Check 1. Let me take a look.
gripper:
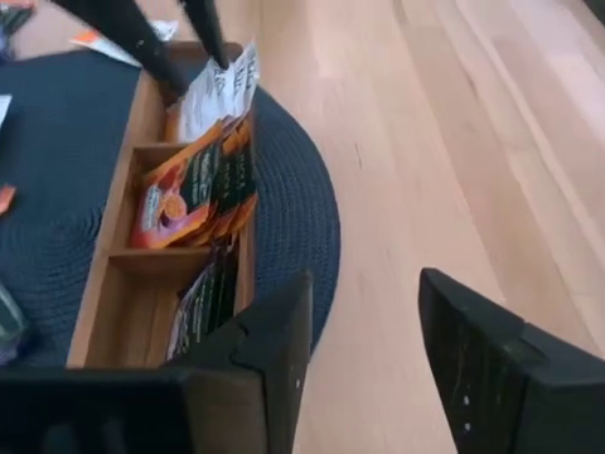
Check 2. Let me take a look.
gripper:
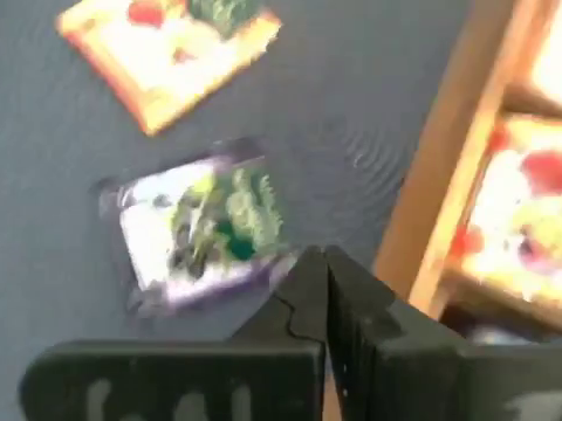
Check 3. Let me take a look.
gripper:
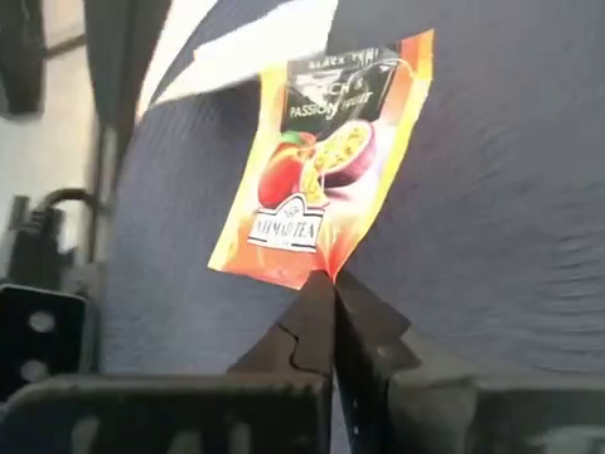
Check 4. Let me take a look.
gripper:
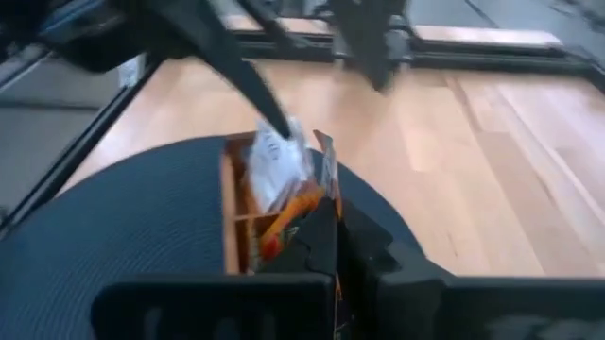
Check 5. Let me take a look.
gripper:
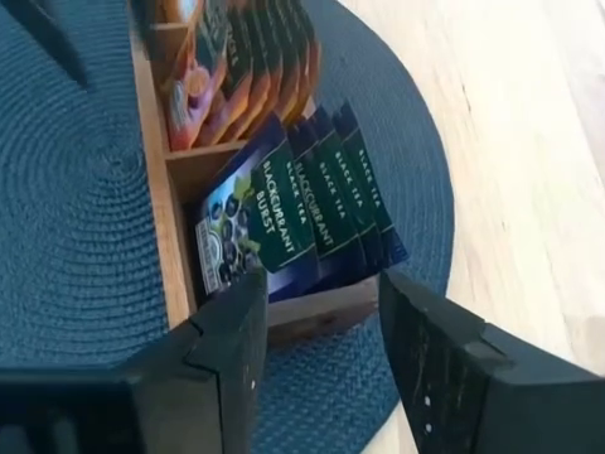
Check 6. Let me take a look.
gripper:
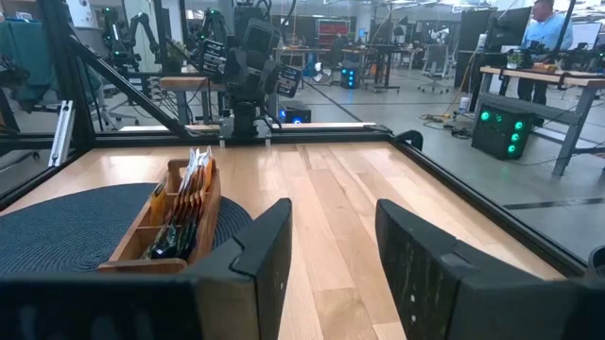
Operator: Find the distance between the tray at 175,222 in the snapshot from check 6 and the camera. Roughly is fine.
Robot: Roughly 325 mm.
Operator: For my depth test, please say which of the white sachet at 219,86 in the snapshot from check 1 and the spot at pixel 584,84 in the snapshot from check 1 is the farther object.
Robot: Looks like the spot at pixel 584,84 in the snapshot from check 1.
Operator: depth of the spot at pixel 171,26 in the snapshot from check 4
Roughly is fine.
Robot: Close to 125 mm.
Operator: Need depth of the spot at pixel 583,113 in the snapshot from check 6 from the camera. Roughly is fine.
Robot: About 2568 mm.
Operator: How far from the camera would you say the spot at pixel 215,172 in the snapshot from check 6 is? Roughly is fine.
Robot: Looks like 452 mm.
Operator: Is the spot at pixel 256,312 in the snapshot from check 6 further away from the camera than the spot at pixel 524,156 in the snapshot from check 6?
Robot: no
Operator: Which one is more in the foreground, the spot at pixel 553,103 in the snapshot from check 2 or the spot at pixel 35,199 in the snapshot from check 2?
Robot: Looks like the spot at pixel 553,103 in the snapshot from check 2.
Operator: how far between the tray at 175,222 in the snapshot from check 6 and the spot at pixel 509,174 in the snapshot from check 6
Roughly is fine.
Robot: About 3080 mm, straight-line.
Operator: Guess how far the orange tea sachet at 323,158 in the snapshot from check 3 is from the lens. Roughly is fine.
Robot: Roughly 123 mm.
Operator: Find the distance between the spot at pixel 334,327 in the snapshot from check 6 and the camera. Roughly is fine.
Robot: It's roughly 279 mm from the lens.
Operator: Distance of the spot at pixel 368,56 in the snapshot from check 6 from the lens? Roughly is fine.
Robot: Approximately 4868 mm.
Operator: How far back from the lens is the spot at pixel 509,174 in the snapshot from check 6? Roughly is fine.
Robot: Estimated at 2700 mm.
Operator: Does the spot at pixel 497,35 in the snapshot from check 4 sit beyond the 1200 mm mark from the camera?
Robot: no
